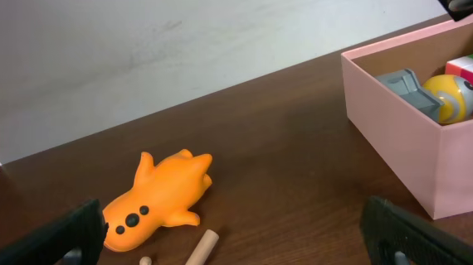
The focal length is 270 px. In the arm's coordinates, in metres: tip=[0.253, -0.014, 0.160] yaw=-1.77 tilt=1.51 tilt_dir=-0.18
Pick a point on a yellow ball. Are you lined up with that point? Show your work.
Yellow ball: pixel (449, 87)
Where the gripper would land if lowered vertically: below the image
Offset right in the image ≈ 0.220 m
Offset up in the image ≈ 0.217 m
Image right, in the arm's axes = (cos(yaw), sin(yaw)) = (cos(-1.77), sin(-1.77)) = (-0.198, -0.980)
Image up, in the arm's axes = (-sin(yaw), cos(yaw)) = (0.980, -0.198)
Move = offset right · image right + offset up · image up = 0.220 · (-0.198, -0.980) + 0.217 · (0.980, -0.198) = (0.169, -0.259) m
Goal = tip + move = (0.253, -0.014) + (0.169, -0.259) = (0.422, -0.273) m
Distance to move = √(0.169² + (-0.259)²) = 0.309 m
Lined up (within 0.02 m)? 0.309 ≥ 0.02, so no
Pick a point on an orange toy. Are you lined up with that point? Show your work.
Orange toy: pixel (171, 185)
Where the gripper would land if lowered vertically: below the image
Offset right in the image ≈ -0.113 m
Offset up in the image ≈ 0.164 m
Image right, in the arm's axes = (cos(yaw), sin(yaw)) = (cos(-1.77), sin(-1.77)) = (-0.198, -0.980)
Image up, in the arm's axes = (-sin(yaw), cos(yaw)) = (0.980, -0.198)
Move = offset right · image right + offset up · image up = -0.113 · (-0.198, -0.980) + 0.164 · (0.980, -0.198) = (0.183, 0.078) m
Goal = tip + move = (0.253, -0.014) + (0.183, 0.078) = (0.436, 0.064) m
Distance to move = √(0.183² + 0.078²) = 0.199 m
Lined up (within 0.02 m)? 0.199 ≥ 0.02, so no
